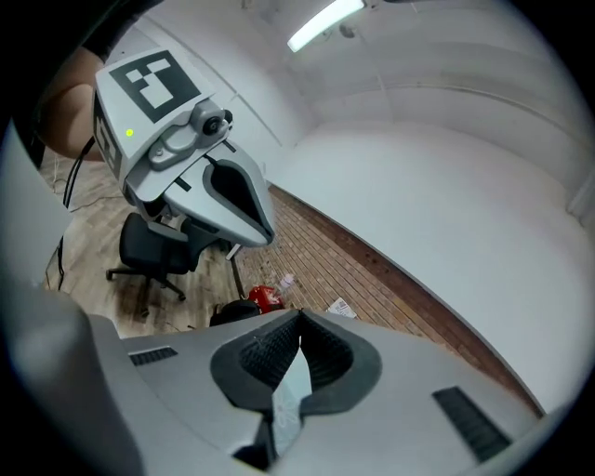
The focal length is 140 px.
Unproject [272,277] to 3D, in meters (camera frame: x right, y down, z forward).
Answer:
(-0.306, 0.421, 1.506)

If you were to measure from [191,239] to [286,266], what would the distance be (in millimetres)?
922

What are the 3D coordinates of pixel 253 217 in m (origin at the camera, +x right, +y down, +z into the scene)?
(-0.050, -0.023, 0.142)

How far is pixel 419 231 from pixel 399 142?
3.826 ft

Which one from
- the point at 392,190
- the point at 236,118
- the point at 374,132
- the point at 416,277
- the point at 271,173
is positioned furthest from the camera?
the point at 271,173

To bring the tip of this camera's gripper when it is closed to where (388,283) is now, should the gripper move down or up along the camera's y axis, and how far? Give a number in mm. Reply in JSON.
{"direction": "down", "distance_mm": 254}

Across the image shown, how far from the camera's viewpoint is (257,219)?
5.52 inches

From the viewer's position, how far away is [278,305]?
1.198 m

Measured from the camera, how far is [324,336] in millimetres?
77

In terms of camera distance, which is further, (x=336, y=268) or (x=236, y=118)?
(x=236, y=118)

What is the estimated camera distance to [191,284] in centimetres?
123.4

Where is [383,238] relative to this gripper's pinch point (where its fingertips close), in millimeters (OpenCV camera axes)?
(585, -60, 794)

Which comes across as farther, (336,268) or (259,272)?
(259,272)

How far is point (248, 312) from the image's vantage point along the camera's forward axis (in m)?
0.990

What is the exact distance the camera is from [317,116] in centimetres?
247.0

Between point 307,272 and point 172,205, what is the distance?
1.268 meters

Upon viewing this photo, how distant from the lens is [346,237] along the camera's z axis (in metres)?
1.239

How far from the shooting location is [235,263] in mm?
2076

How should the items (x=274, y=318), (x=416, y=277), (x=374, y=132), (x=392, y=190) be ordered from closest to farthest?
(x=274, y=318) → (x=416, y=277) → (x=392, y=190) → (x=374, y=132)

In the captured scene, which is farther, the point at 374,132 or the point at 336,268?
the point at 374,132

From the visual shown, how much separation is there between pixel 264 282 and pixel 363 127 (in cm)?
258.4

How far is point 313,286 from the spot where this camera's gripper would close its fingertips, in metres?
1.147

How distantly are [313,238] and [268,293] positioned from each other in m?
0.703

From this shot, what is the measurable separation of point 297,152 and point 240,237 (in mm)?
2861

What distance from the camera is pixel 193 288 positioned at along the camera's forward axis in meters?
1.209

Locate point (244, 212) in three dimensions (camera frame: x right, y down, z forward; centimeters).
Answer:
(-6.1, -2.9, 14.6)

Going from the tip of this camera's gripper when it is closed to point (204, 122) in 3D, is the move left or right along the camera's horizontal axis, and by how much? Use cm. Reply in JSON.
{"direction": "left", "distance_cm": 6.8}
